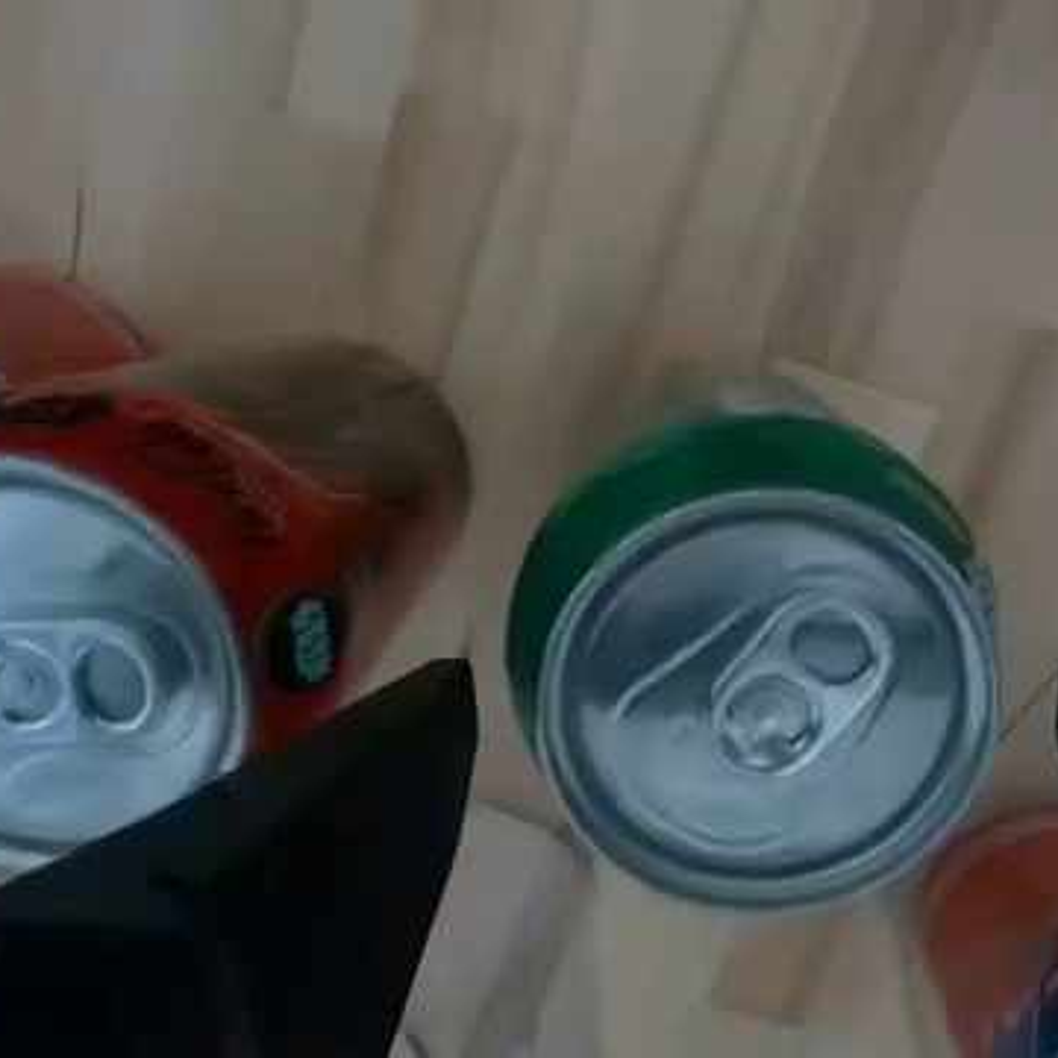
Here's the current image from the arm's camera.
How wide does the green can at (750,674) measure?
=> 5.7 cm
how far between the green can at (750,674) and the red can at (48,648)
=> 8.0 cm
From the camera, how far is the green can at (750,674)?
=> 11.0 cm
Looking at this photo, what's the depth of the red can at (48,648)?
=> 10.8 cm
